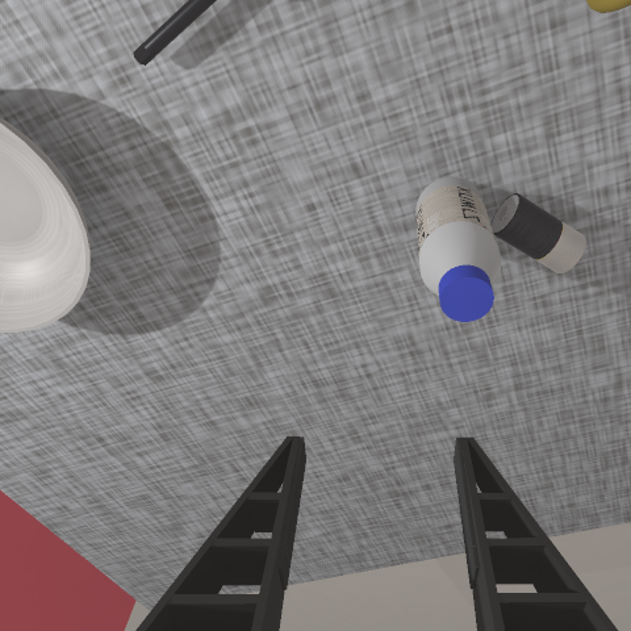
Taken left-right from the claw, the bottle located at (458, 249) is located 43 mm right.
Taken left-right from the claw, the battery located at (538, 234) is located 106 mm right.
Taken left-right from the claw, point (254, 9) is located 76 mm left.
Taken left-right from the claw, point (93, 331) is located 251 mm left.
